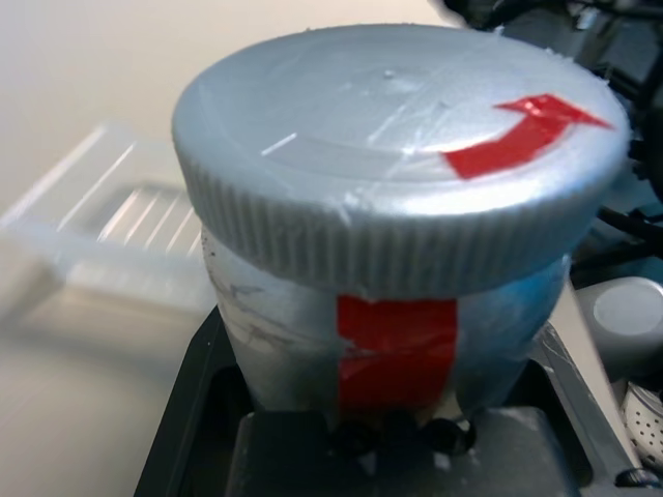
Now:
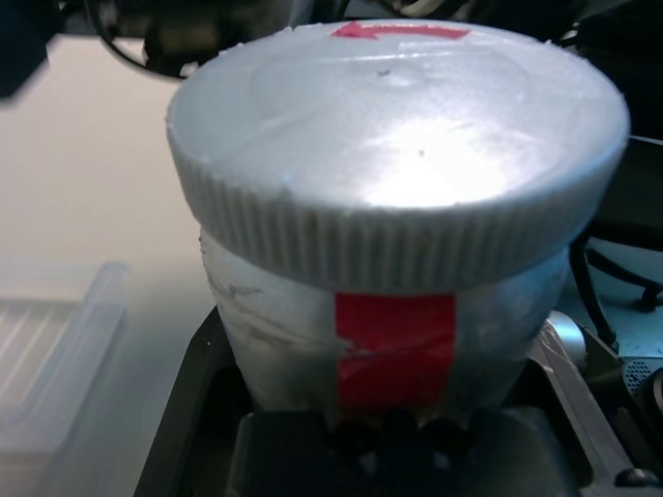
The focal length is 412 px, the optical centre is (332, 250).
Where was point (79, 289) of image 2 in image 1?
hidden
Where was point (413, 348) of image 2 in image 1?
on the gripper
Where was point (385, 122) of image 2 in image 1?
moved
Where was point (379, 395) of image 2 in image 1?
on the gripper
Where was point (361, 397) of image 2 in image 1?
on the gripper
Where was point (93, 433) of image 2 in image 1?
hidden
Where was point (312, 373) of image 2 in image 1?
on the gripper
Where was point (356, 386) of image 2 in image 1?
on the gripper
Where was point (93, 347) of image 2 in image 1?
hidden
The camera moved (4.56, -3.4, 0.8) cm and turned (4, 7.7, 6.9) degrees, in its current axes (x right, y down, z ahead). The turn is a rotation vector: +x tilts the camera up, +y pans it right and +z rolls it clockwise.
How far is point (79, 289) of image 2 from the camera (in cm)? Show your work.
In image 1: hidden, so can't triangulate
Depth: about 25.8 cm
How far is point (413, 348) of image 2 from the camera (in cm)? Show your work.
In image 1: it moves with the camera, so can't triangulate
Depth: about 5.9 cm
